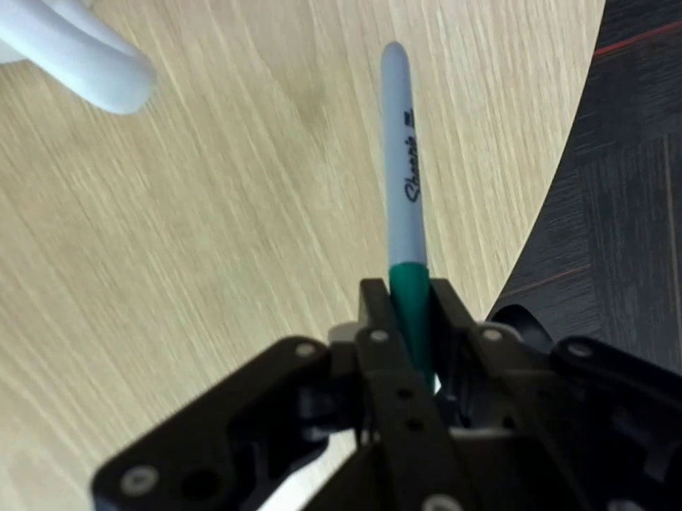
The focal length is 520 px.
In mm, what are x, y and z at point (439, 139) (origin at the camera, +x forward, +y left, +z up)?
(268, -49, 59)

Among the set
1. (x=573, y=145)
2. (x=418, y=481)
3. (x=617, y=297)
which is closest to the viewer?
(x=418, y=481)

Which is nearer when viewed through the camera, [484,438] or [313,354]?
[484,438]

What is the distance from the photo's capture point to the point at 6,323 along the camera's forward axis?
0.254 meters

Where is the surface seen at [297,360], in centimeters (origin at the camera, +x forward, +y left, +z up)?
(11.5, 1.0, -2.3)

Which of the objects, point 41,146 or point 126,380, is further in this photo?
point 126,380

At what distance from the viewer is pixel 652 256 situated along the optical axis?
119.3cm

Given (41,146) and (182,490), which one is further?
(41,146)

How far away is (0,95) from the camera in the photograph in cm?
21.9

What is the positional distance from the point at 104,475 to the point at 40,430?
0.243m

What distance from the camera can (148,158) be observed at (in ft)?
0.793

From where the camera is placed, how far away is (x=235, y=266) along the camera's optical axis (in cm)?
26.9

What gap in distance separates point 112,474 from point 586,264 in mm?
1226

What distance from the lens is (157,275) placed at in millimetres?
262

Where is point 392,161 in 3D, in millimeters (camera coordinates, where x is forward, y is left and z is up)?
(177, -17, 32)

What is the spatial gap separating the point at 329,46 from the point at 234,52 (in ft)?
0.142

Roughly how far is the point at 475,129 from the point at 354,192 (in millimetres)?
69

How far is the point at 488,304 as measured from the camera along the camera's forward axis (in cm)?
31.0

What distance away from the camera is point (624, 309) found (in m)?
1.231

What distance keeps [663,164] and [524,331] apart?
84.0 centimetres

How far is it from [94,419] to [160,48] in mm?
199

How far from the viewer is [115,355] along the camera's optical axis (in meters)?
0.272

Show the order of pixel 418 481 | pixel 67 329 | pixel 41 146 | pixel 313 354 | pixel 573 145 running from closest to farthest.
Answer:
pixel 418 481, pixel 313 354, pixel 41 146, pixel 67 329, pixel 573 145
